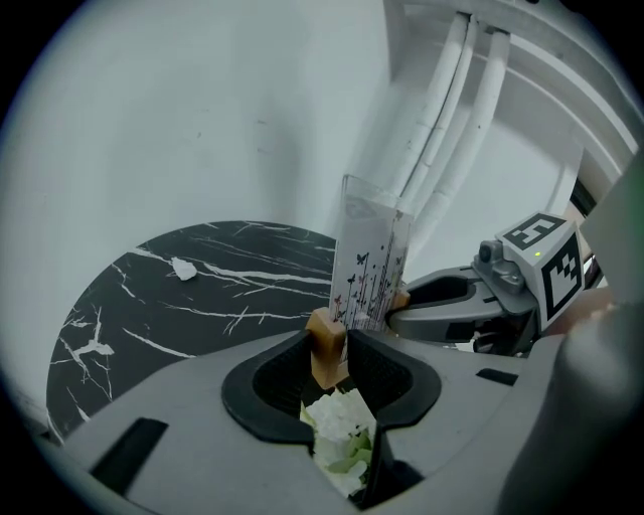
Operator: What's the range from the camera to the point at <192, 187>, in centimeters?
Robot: ~28.1 cm
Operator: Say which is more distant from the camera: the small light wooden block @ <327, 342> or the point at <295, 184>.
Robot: The point at <295, 184>
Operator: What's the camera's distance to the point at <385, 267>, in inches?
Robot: ~4.4 in
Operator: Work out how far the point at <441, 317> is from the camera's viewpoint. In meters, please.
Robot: ~0.099 m
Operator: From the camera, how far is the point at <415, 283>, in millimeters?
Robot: ~162 mm
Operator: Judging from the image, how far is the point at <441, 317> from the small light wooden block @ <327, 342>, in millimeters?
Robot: ~93 mm
